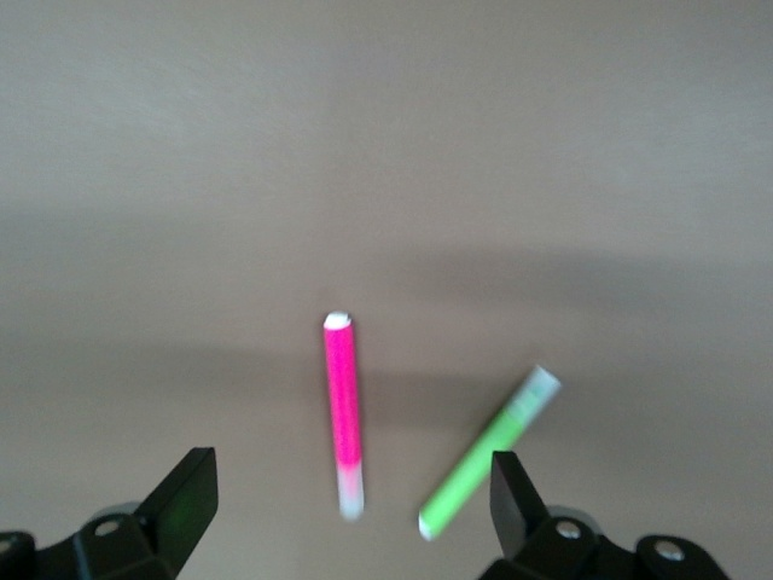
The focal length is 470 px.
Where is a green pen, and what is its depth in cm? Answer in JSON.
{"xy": [540, 386], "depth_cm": 27.8}
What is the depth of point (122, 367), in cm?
28.4
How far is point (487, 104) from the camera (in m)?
0.25
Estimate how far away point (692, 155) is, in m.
0.26
